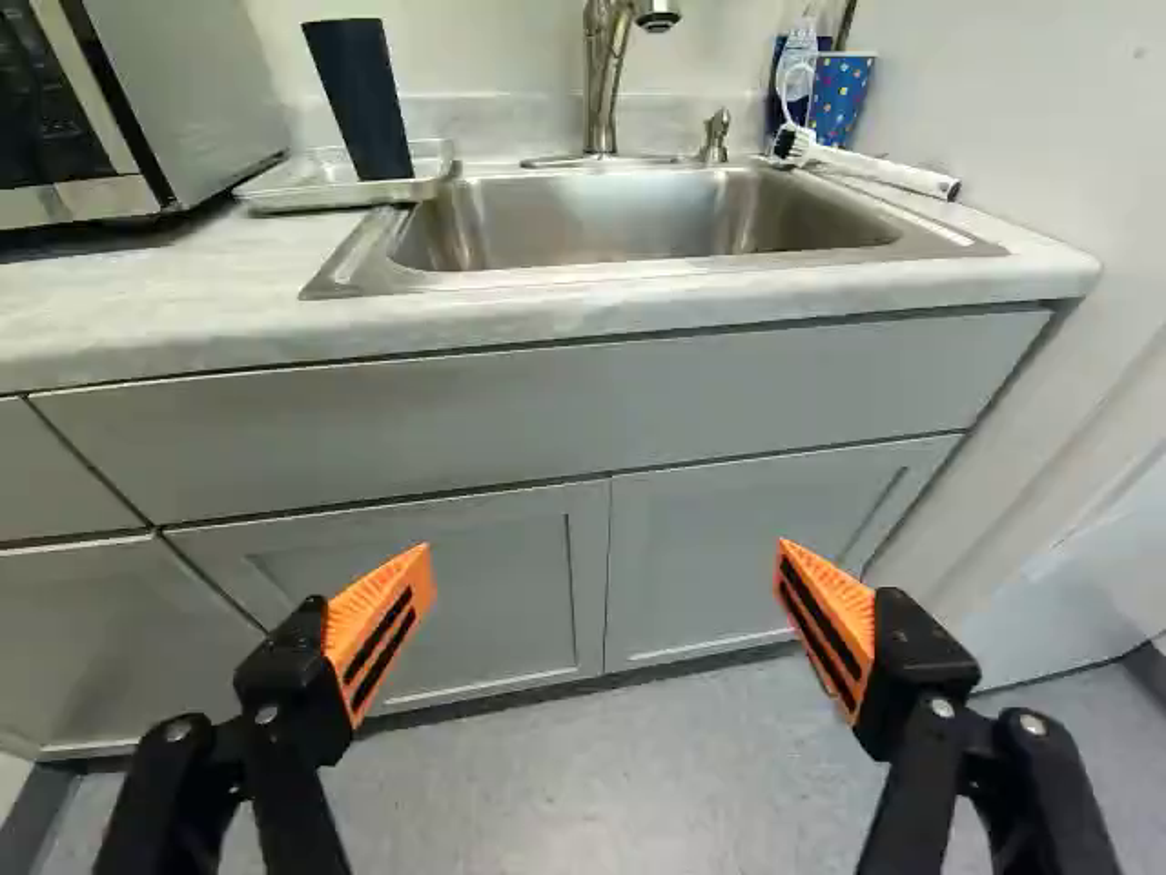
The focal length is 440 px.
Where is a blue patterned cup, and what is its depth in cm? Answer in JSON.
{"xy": [838, 95], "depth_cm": 65.3}
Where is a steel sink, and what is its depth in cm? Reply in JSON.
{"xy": [620, 223], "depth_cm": 74.2}
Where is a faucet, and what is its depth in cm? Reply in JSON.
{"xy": [605, 82], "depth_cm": 62.4}
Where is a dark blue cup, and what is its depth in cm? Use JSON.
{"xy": [359, 101], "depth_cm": 50.6}
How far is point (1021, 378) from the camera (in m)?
0.519
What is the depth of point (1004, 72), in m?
0.479
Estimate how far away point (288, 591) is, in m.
0.544
